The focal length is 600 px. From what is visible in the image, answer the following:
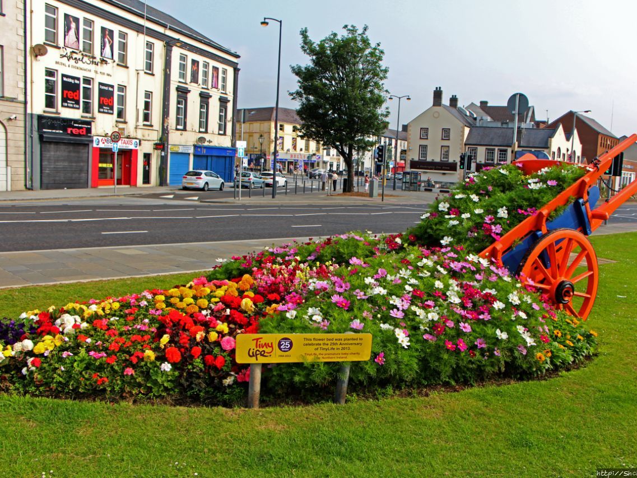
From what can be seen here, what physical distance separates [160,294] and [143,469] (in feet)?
8.55

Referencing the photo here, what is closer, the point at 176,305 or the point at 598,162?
the point at 176,305

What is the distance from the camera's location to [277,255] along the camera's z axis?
7.29m

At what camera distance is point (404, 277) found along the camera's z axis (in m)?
5.55

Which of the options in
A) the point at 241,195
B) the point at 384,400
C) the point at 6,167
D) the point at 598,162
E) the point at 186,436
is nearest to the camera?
the point at 186,436

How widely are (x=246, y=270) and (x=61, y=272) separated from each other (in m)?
4.20

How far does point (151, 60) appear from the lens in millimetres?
41133

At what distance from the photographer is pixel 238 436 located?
3.86 metres

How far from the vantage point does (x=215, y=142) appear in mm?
48913

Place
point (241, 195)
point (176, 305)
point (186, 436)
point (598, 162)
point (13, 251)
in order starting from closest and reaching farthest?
1. point (186, 436)
2. point (176, 305)
3. point (598, 162)
4. point (13, 251)
5. point (241, 195)

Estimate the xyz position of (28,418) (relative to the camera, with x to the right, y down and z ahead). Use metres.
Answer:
(-1.88, 1.16, 3.95)

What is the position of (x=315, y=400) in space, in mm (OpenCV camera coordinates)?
(-25, 1223, 4556)

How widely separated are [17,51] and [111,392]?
3146 cm

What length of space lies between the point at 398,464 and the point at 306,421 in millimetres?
786

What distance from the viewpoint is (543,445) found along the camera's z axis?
3929mm

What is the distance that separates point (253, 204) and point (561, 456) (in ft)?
93.2

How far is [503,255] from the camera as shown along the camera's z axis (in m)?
6.23

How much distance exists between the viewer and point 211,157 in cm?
4864

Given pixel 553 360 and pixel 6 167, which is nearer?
pixel 553 360

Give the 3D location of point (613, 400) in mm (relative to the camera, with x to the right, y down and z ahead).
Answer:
(2365, 1297, 4781)

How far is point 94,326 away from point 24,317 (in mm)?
739

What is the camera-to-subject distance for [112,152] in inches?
1522

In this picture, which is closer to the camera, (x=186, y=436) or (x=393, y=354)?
(x=186, y=436)
